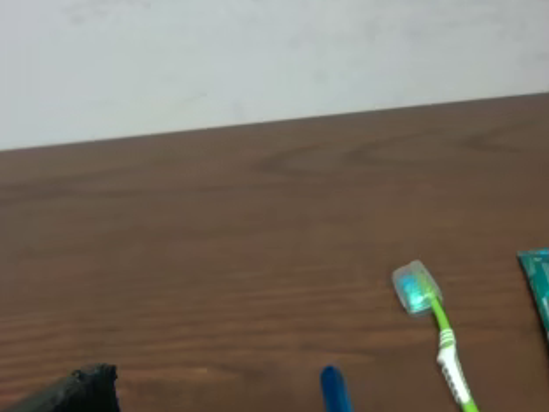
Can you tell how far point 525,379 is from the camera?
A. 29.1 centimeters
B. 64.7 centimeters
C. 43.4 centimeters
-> A
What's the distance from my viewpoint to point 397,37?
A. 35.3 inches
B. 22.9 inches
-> B
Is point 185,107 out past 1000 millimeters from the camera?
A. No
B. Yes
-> A
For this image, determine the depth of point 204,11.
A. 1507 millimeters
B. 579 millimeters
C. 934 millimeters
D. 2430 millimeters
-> B
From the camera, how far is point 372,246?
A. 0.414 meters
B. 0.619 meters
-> A
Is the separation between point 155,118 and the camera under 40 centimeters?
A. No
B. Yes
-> A
